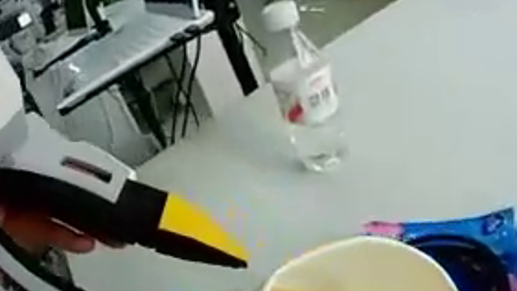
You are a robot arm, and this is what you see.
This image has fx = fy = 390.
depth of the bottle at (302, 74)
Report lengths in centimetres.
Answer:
34.5
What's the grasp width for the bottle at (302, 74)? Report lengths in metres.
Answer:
0.054
